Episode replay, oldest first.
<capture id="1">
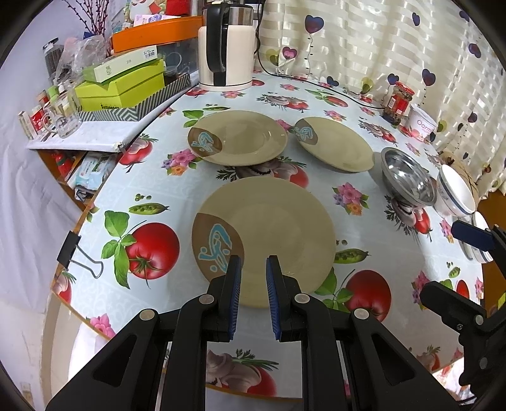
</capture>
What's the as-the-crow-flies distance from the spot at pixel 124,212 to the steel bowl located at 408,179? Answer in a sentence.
The real-world distance between the spot at pixel 124,212 and the steel bowl located at 408,179 is approximately 45.9 cm.

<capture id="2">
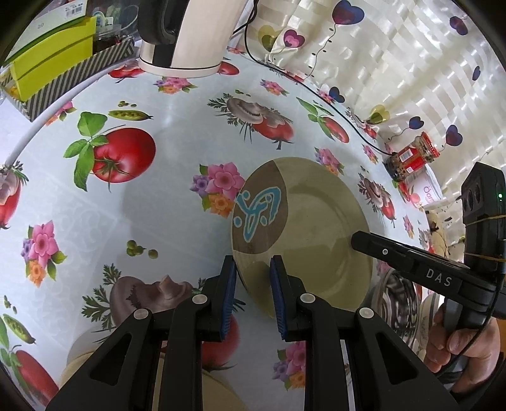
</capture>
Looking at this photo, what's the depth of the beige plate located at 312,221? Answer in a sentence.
Along the camera's viewing axis, the beige plate located at 312,221 is 16.6 cm out.

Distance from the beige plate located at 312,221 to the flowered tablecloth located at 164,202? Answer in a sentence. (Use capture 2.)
The actual distance between the flowered tablecloth located at 164,202 and the beige plate located at 312,221 is close to 12.7 cm.

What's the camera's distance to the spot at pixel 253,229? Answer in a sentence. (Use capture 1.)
The camera is separated from the spot at pixel 253,229 by 20.5 cm.

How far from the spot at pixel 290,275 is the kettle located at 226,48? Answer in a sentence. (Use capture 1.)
In the real scene, the kettle located at 226,48 and the spot at pixel 290,275 are separated by 45.4 cm, point to point.

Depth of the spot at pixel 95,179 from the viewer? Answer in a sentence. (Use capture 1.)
The spot at pixel 95,179 has a depth from the camera of 51.8 cm.

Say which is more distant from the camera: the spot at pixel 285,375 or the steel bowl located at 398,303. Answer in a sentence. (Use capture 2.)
Of the spot at pixel 285,375 and the steel bowl located at 398,303, the one sitting further away is the steel bowl located at 398,303.

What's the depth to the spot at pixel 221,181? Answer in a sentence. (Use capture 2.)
The distance from the camera to the spot at pixel 221,181 is 17.5 cm.

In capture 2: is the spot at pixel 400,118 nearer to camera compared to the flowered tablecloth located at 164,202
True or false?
false

